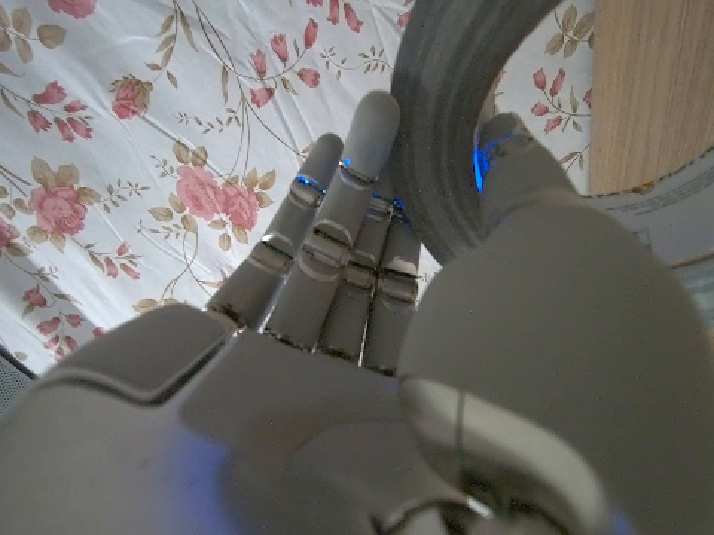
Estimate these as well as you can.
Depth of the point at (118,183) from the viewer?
Looks like 33.6 cm.
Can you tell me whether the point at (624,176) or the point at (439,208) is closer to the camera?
That's the point at (439,208).
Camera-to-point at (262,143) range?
Depth: 35.0 cm.
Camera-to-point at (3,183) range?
Somewhere near 31.1 cm.
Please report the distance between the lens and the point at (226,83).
The point at (226,83) sits about 32.0 cm away.
